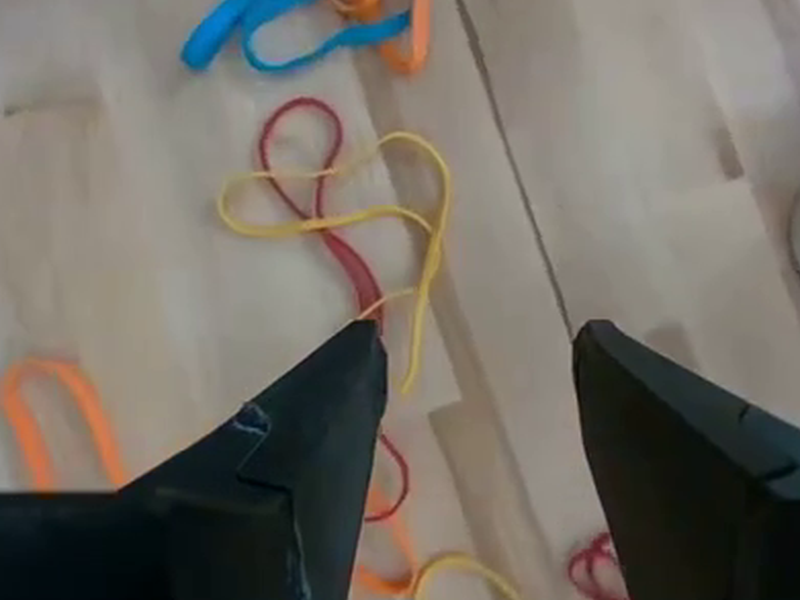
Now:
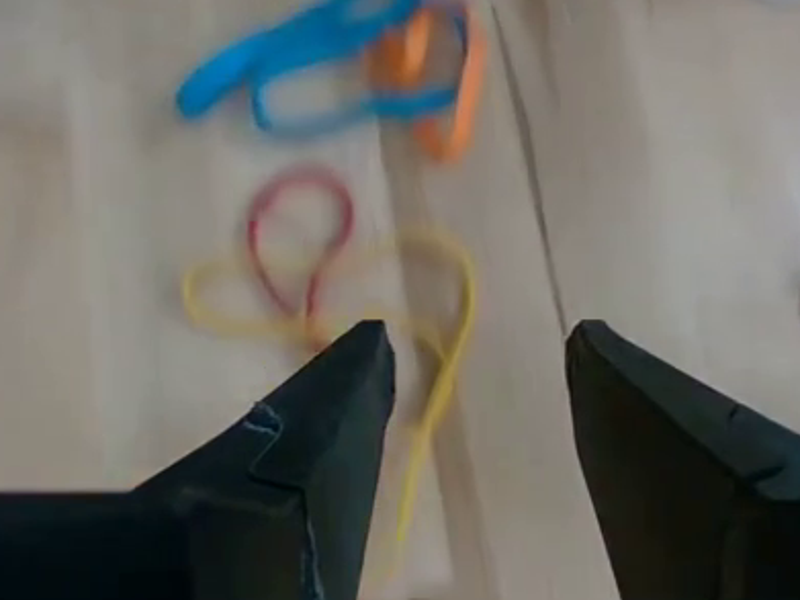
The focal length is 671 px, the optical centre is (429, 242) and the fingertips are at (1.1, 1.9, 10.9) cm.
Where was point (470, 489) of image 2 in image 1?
[469, 342]
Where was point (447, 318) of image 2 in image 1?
[430, 202]
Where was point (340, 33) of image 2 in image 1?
out of view
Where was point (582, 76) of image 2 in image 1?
out of view
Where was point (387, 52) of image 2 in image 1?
out of view
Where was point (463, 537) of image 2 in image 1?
[466, 375]
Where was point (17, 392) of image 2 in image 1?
[106, 308]
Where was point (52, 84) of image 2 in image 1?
[79, 58]
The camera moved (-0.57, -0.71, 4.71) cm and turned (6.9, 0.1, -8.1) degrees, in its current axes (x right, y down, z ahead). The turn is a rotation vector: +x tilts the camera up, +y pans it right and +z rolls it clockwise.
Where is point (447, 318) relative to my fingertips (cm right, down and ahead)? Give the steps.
Same point in image 1: (430, 202)
Lens distortion: small
Corrected for the turn = (430, 202) rotated by (-6.9, -0.1, 8.1) degrees = (429, 283)
Shift in y = 283 - 318 = -35 px
Pixels from centre = 283 - 242 = 41 px
Depth = (focal length * move down - pixels from centre * move ahead) / shift = (671 * (-0.71) - 41 * 4.71) / (-35) = (-476.41 - 193.11) / (-35) = -669.52 / (-35) = 19.1 cm
Right of the camera = (x - centre x) * depth / focal length = (447 - 429) * 19.1 / 671 = 0.5 cm
Down from the camera = (y - centre y) * depth / focal length = (318 - 242) * 19.1 / 671 = 2.2 cm
Offset = (right, down, depth) - fingertips = (0.5, 2.2, 19.1) - (1.1, 1.9, 10.9) = (-0.6, 0.3, 8.2) cm
Between the fingers? no
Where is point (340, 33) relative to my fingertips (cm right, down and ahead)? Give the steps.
Same point in image 1: out of view, so can't triangulate
Estimated depth: about 20.3 cm
Right of the camera = (x - centre x) * depth / focal length = (340 - 429) * 20.3 / 671 = -2.7 cm
Down from the camera = (y - centre y) * depth / focal length = (33 - 242) * 20.3 / 671 = -6.3 cm
Offset = (right, down, depth) - fingertips = (-2.7, -6.3, 20.3) - (1.1, 1.9, 10.9) = (-3.8, -8.2, 9.4) cm
Between the fingers? no
